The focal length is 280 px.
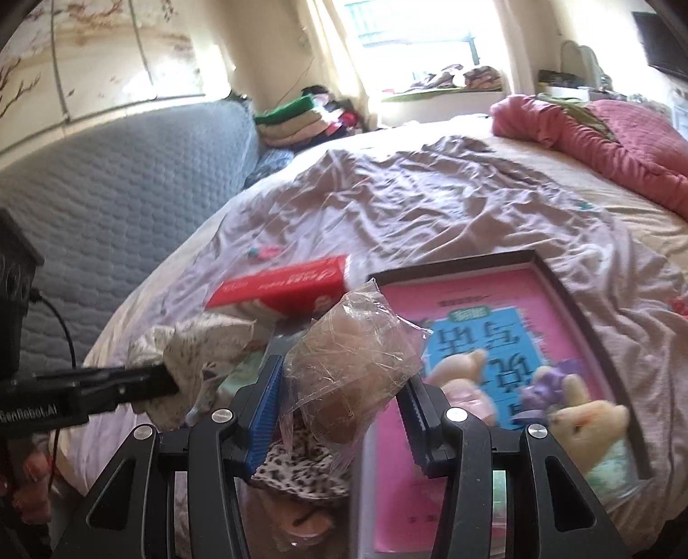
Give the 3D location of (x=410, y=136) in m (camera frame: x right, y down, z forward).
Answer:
(0.312, -0.676, 1.166)

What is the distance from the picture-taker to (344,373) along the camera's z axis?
93 millimetres

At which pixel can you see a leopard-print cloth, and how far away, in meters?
[302, 473], 0.163 meters

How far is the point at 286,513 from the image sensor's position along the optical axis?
142 mm

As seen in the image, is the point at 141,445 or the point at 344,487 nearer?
the point at 141,445

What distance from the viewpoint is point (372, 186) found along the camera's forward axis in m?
0.628

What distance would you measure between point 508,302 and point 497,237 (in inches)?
5.71

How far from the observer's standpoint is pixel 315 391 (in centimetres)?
9.3

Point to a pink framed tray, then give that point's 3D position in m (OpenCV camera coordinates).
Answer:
(569, 306), at (0.233, 0.025, 0.218)

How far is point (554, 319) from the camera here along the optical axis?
0.761 ft

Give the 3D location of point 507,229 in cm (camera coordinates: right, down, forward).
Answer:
(25.6, -8.0, 38.1)

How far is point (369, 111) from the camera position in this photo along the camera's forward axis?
222.2 centimetres

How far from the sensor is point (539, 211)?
1.335ft

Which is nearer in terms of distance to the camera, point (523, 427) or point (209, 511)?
point (209, 511)

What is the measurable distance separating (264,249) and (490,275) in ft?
1.426

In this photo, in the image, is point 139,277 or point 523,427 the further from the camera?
point 139,277

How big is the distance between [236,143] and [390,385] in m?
1.602

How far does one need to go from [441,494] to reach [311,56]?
302.8cm

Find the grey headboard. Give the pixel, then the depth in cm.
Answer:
(122, 197), 62.5 cm

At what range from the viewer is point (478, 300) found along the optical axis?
11.36 inches
